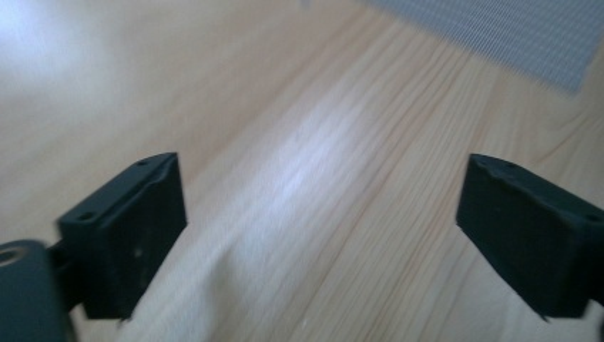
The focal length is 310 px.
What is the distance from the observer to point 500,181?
79mm

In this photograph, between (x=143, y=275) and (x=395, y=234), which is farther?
(x=395, y=234)

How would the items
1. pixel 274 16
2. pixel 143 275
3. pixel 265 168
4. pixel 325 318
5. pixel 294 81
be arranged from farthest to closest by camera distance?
pixel 274 16, pixel 294 81, pixel 265 168, pixel 325 318, pixel 143 275

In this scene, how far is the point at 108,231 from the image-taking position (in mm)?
62

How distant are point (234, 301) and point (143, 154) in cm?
8.5

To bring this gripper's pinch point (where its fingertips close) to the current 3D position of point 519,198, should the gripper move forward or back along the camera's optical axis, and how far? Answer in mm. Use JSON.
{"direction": "back", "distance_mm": 38}

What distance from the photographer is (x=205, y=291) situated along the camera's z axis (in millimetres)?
124

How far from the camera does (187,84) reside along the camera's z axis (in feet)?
0.57

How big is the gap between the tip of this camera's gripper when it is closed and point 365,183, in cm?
4.4

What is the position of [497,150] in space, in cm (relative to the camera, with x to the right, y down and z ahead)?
(10.3, -1.1, 16.1)

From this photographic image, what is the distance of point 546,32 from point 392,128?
0.14 meters

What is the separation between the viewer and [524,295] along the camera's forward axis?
0.07 metres

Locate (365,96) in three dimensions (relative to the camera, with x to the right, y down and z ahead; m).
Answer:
(0.036, -0.043, 0.176)

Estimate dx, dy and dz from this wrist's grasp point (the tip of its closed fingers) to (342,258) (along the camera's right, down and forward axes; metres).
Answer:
(0.007, 0.036, 0.021)

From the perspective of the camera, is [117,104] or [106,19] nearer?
[117,104]

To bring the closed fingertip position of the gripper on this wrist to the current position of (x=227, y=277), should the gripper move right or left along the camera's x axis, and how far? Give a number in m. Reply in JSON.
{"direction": "left", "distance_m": 0.041}

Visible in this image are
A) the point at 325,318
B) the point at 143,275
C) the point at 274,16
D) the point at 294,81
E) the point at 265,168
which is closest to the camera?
the point at 143,275

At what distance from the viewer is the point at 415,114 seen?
0.17 metres

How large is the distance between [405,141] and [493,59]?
0.09m

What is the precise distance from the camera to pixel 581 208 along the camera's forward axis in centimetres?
6.4

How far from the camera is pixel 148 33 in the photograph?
19.4 centimetres

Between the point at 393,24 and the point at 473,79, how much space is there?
63 millimetres

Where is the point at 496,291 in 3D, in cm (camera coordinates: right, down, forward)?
(8.1, 5.0, 12.8)

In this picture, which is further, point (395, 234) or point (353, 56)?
point (353, 56)

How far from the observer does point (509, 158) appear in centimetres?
15.9

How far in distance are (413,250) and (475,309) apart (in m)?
0.03

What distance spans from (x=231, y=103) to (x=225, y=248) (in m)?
0.08
